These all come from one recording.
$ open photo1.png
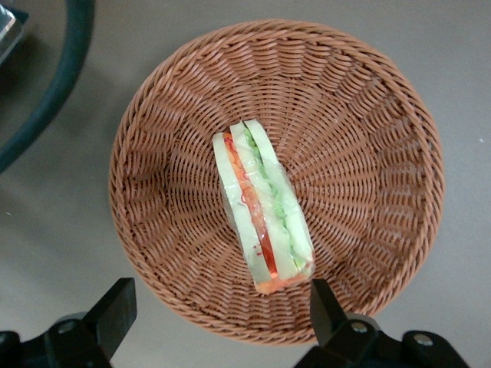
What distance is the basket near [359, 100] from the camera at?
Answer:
About 268 millimeters
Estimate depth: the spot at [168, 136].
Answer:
About 292 millimeters
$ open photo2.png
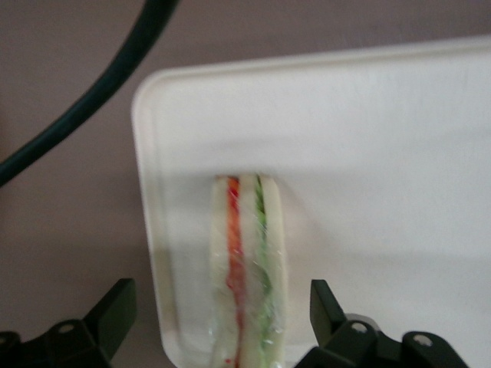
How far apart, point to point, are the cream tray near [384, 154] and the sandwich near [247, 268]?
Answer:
About 122 millimeters
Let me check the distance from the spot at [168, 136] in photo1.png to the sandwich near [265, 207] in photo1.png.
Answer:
About 133 millimeters
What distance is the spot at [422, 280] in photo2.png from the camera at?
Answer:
About 219 millimeters
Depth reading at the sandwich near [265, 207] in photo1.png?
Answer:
About 221 millimeters
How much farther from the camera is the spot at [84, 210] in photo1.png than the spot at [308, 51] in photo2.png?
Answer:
132 millimeters
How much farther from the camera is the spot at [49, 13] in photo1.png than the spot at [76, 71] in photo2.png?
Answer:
53 millimeters
